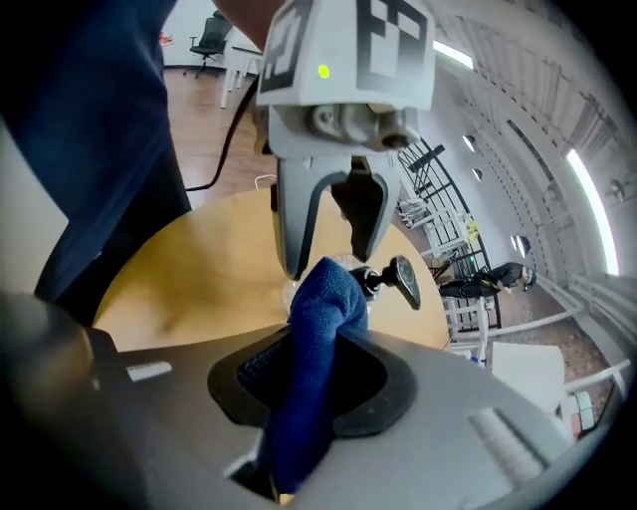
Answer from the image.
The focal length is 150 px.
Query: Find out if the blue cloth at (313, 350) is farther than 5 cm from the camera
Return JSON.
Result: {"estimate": true}
